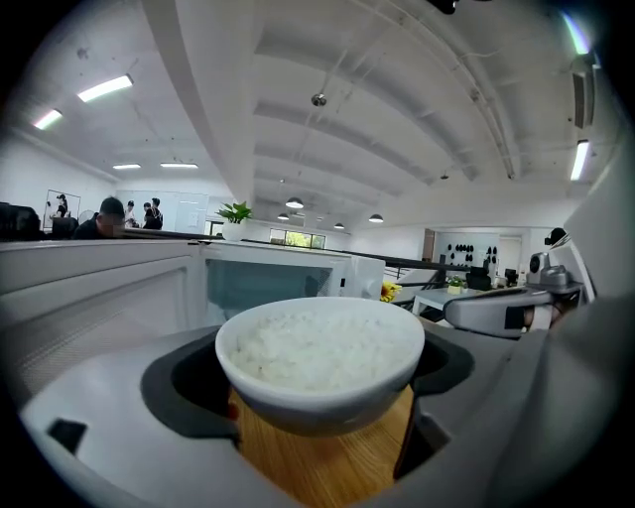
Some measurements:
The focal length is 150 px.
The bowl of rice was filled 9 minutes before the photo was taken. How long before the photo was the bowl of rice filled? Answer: 9 minutes
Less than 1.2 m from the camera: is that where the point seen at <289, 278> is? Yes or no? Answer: yes
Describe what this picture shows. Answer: A wide-angle view from a gripper shows a white bowl of rice between its jaws, with a bright white room, a potted plant and several people in the background.
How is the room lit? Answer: Brightly, by white ceiling lights
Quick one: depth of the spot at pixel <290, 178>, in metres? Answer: Estimated at 4.63 m.
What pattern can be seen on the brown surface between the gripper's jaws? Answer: It has a wood grain pattern.
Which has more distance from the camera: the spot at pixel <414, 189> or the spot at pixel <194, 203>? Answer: It's the spot at pixel <414, 189>.
